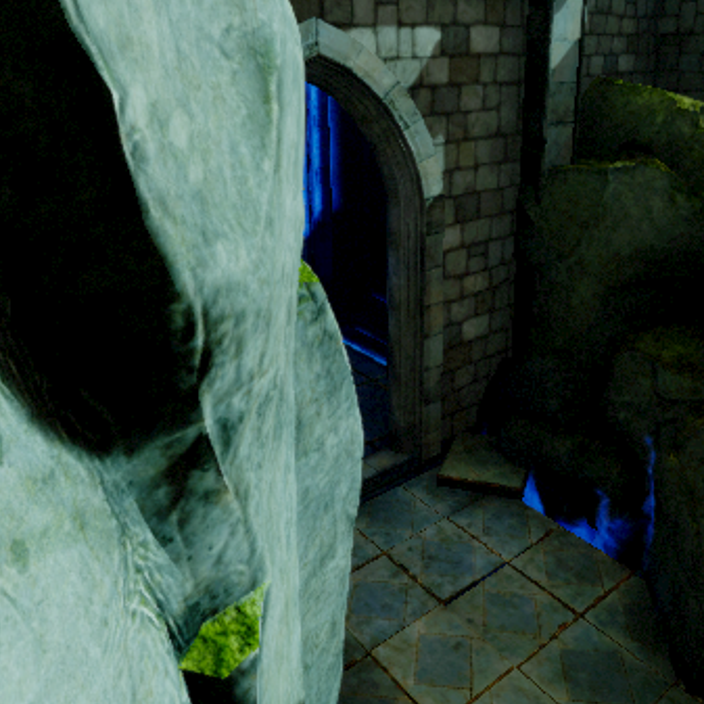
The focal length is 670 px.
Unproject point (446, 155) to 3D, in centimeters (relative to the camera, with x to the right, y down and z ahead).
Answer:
(111, -234, 764)

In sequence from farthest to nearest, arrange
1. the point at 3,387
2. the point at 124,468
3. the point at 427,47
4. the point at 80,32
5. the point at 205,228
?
1. the point at 427,47
2. the point at 124,468
3. the point at 205,228
4. the point at 3,387
5. the point at 80,32

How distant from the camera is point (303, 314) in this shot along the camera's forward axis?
375cm

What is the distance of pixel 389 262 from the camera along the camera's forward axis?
7.99 metres

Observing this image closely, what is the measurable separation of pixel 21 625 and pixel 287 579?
124cm

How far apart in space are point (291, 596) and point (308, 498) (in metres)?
1.50

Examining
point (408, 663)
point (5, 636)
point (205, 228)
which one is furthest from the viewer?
point (408, 663)

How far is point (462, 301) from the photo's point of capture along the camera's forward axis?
8628 mm

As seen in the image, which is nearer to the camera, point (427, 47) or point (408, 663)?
point (408, 663)

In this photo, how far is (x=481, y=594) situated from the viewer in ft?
23.4

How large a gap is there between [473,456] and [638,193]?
3857mm

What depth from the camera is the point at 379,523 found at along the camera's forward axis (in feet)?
26.6

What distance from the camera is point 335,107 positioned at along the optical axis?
10962 mm

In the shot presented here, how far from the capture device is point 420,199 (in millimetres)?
7526

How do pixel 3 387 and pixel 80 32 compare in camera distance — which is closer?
pixel 80 32

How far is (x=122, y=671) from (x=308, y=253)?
10700 millimetres

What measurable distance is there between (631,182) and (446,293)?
2586 millimetres

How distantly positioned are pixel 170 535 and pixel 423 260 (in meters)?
6.40

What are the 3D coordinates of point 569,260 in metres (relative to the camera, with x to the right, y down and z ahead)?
(2.67, -1.17, 8.15)

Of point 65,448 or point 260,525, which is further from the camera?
point 260,525

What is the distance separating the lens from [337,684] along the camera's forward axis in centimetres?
481

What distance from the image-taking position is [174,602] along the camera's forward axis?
179cm

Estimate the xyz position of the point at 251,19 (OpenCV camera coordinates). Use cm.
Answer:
(-26, -87, 165)
